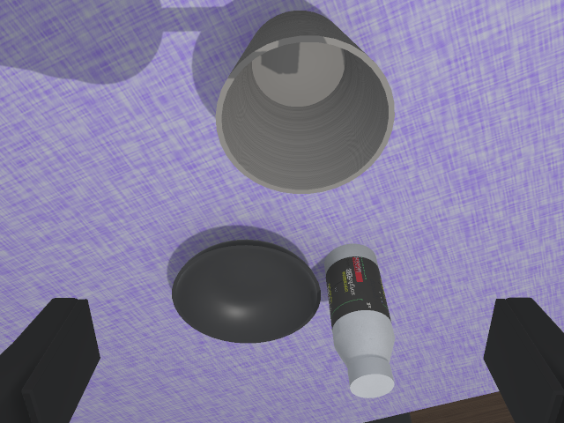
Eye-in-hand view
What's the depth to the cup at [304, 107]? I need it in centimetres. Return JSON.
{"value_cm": 32.9}

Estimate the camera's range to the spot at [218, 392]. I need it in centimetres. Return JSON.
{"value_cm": 55.9}

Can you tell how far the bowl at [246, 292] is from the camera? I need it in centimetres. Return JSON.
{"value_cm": 44.6}

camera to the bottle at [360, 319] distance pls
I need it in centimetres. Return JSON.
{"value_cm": 35.7}

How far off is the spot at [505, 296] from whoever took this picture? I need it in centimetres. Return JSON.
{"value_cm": 46.4}

